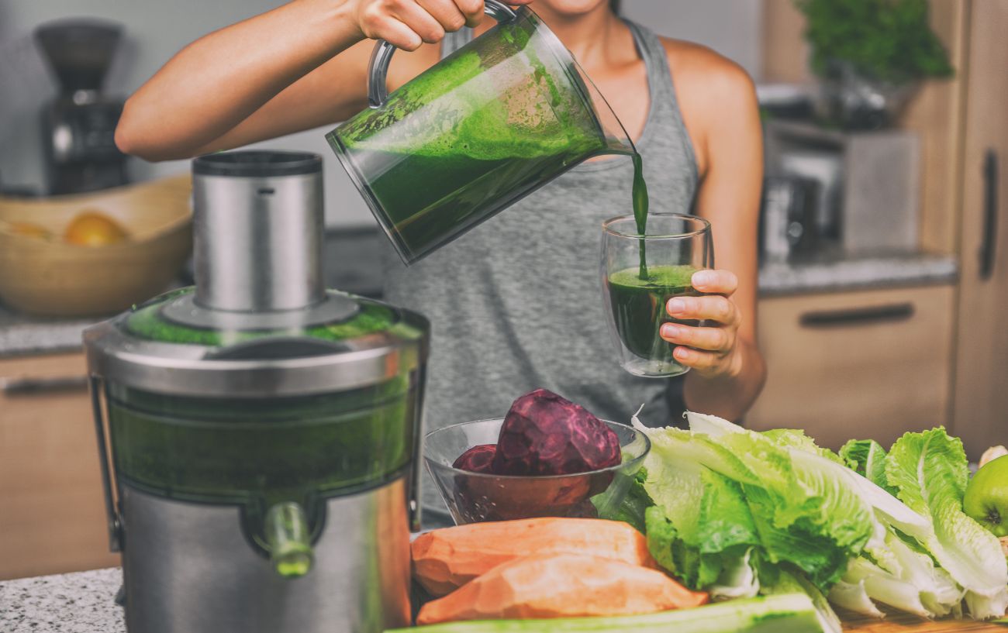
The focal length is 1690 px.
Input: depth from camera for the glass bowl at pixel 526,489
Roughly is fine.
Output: approx. 1196 mm
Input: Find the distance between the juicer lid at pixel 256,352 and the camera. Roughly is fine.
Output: approx. 1016 mm
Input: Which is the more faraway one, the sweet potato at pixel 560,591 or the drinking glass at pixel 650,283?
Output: the drinking glass
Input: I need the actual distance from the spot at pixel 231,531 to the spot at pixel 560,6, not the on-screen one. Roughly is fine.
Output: approx. 774 mm
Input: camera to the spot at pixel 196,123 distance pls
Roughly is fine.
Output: approx. 1456 mm
